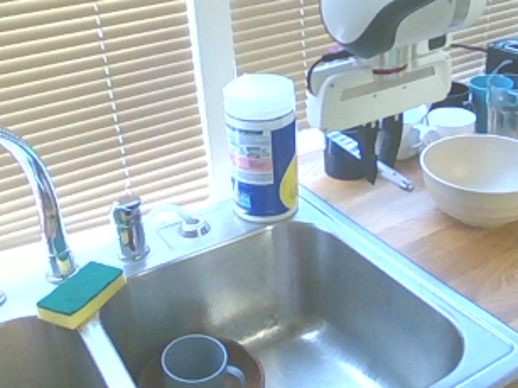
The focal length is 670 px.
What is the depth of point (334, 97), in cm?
78.3
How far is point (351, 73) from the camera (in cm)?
78.2
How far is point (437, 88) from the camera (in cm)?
85.6
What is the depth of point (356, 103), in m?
0.803
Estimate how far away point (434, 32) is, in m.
0.671
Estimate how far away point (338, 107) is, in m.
0.792
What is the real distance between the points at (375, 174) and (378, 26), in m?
0.311
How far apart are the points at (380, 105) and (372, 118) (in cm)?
2.0
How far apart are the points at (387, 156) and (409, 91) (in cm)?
9.3
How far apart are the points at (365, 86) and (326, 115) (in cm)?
6.1
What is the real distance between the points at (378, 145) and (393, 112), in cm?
4.9
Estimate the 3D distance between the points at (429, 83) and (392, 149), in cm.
9.8
